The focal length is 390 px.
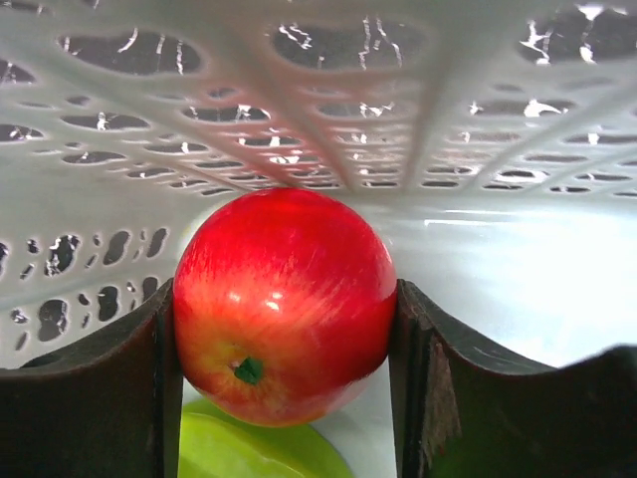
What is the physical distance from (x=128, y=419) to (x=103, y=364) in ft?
0.052

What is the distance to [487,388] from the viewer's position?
0.208 ft

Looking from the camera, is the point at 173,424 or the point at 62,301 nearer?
the point at 173,424

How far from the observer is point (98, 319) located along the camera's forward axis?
16.0 centimetres

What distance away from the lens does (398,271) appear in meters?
0.176

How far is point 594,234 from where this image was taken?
0.512 feet

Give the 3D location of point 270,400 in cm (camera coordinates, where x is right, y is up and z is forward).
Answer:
(-1.3, -4.3, 10.6)

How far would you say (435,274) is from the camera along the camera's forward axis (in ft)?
0.564

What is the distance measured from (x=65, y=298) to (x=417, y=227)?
14.3cm

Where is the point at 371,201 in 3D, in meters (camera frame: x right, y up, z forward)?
(0.023, 0.018, 0.174)

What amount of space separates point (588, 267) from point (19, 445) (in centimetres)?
18.4

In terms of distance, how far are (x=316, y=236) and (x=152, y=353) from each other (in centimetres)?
5.0

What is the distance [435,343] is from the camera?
88 mm

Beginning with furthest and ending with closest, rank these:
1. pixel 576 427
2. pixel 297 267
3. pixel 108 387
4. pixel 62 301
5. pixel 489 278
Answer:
pixel 489 278, pixel 62 301, pixel 297 267, pixel 108 387, pixel 576 427

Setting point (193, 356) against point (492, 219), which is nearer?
point (193, 356)

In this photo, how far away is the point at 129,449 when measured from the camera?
3.03 inches

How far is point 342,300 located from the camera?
0.104m

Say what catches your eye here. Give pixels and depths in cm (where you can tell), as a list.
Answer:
- glossy red apple [284,299]: 10.0 cm
- basket wall [299,100]
